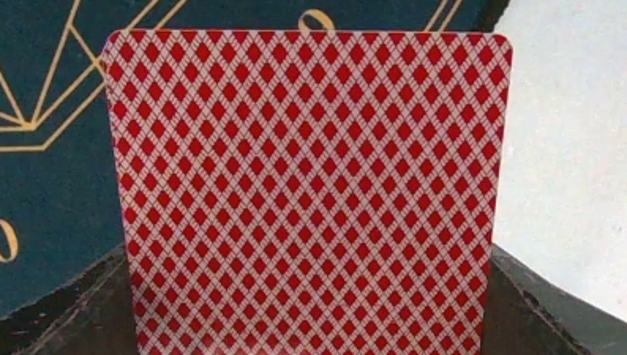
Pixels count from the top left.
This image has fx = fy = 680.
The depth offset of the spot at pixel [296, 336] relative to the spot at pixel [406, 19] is -13.6 centimetres.
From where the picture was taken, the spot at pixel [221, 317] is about 11.9 centimetres away.
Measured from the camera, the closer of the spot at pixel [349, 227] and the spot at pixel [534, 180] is the spot at pixel [349, 227].
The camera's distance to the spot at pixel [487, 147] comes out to 10.9 centimetres.
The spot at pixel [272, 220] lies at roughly 11.3 centimetres from the camera.
